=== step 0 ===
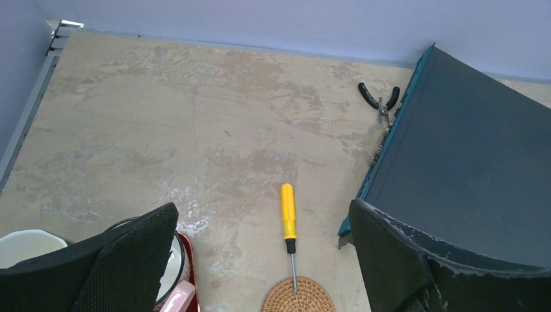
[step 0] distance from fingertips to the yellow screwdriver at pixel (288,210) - 25.3 centimetres.
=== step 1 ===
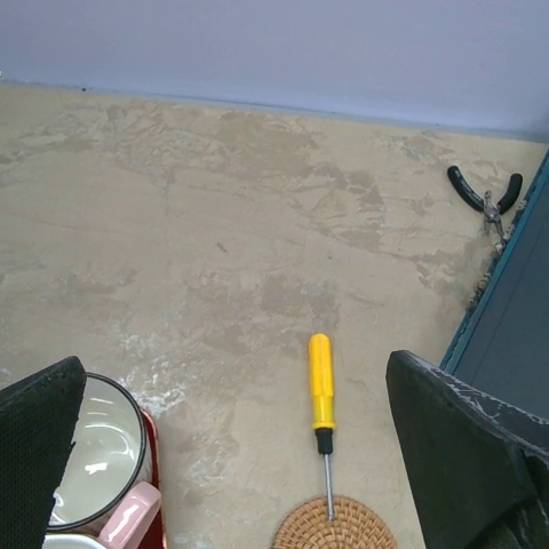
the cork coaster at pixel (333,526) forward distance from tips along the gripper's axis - 2.7 centimetres.
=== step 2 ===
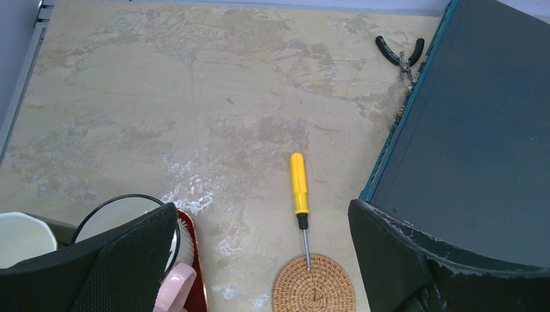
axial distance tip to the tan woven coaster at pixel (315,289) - 2.4 centimetres.
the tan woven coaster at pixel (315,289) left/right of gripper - Right.
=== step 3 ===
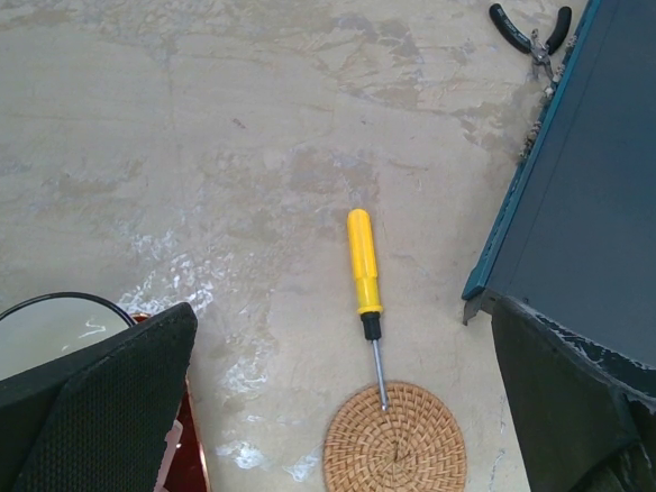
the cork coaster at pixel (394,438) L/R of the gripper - Right.
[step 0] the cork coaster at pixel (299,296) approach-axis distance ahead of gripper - 3.0 centimetres.
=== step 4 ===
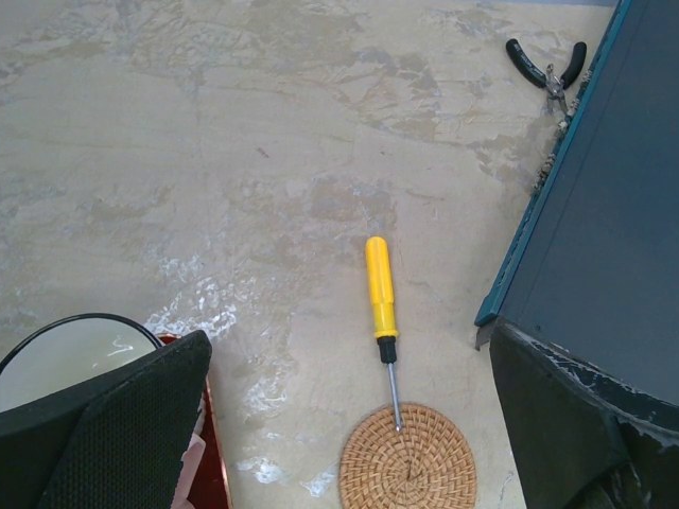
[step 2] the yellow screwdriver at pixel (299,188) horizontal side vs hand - Right.
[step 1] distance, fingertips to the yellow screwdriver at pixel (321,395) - 26.4 centimetres.
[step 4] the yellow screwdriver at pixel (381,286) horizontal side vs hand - Right.
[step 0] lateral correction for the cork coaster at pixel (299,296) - Right.
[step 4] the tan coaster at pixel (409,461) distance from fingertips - 21.1 centimetres.
